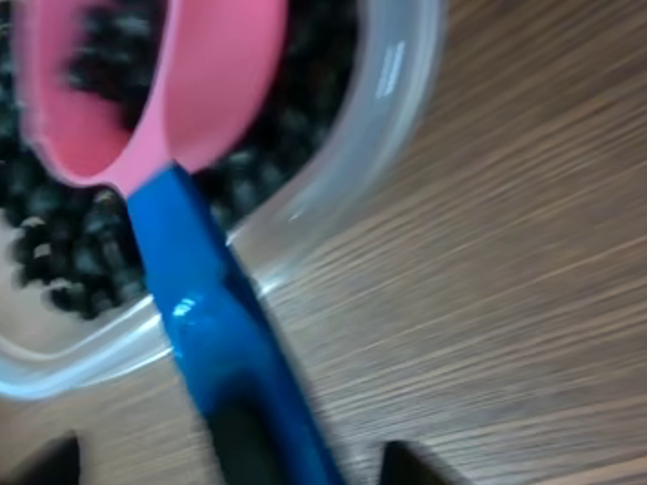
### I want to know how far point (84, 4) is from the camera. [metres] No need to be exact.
Close to 0.15 m.

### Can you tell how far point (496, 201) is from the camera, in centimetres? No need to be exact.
The depth is 16 cm.

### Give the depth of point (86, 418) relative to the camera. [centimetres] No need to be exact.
The camera is 25 cm from point (86, 418).

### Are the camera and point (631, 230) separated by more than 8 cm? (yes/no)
yes

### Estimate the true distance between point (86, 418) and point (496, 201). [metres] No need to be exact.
That's roughly 0.20 m.

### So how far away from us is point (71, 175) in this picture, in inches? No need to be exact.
Somewhere near 5 in.

